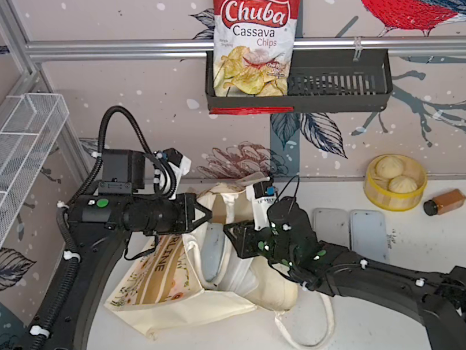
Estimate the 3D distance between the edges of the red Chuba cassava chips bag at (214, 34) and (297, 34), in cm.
17.2
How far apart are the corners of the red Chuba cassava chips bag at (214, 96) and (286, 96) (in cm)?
15.7
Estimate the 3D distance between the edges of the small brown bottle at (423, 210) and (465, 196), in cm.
12.7
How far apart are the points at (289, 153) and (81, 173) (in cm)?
60.6
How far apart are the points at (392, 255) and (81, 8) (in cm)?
90.7
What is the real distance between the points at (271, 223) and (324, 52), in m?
0.43
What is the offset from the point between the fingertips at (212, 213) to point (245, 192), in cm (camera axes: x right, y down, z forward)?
6.1, -4.2, 1.9
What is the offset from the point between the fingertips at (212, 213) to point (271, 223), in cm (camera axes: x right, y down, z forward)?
11.0, 1.6, -9.3
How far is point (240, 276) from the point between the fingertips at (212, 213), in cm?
18.4
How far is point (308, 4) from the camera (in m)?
0.91
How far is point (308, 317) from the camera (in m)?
0.96
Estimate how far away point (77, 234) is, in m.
0.54
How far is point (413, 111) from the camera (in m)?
1.11
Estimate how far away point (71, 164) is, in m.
1.19
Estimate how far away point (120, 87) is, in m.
1.04
